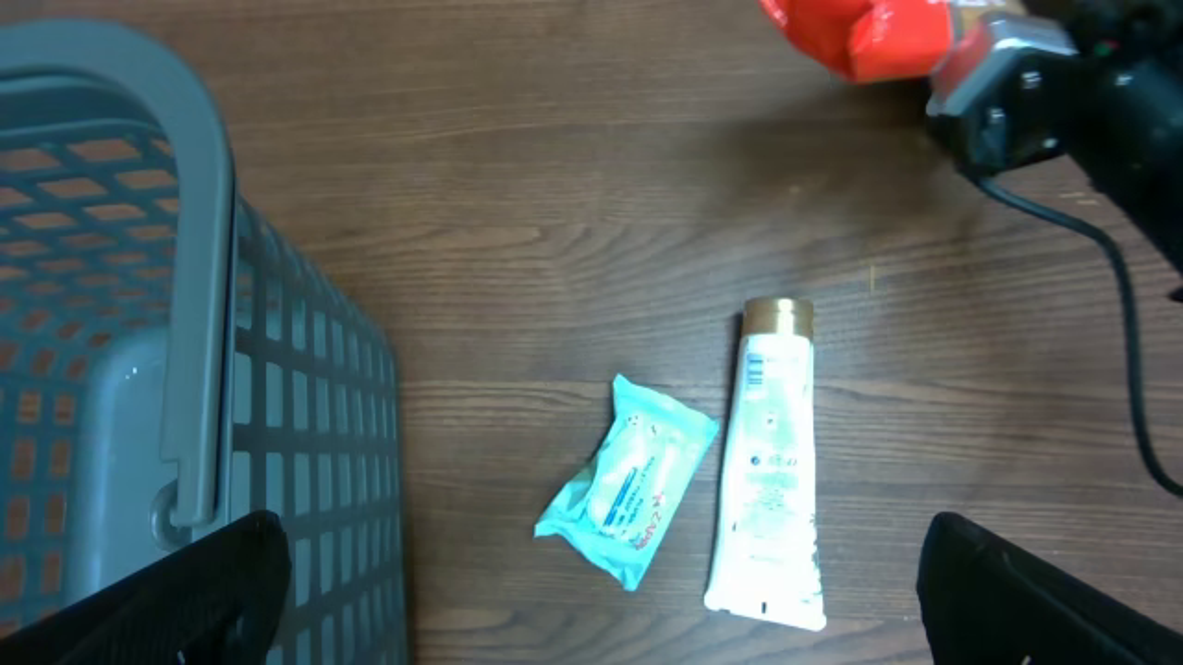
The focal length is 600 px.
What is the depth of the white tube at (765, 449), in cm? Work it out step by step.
Actual size: about 21.1 cm
Edges: (765, 300), (765, 619)
Size in pixels = 619 - 300 = 319 px
Distance = focal length * actual size / size in pixels = 600 * 21.1 / 319 = 39.7 cm
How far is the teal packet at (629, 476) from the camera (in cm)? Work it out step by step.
Actual size: about 12.3 cm
Edges: (586, 557), (672, 398)
Size in pixels = sqrt((672 - 586)^2 + (557 - 398)^2) = 181 px
Distance = focal length * actual size / size in pixels = 600 * 12.3 / 181 = 40.8 cm
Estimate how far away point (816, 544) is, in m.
0.41
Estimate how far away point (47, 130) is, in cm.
23.3
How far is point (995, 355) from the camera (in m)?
0.43
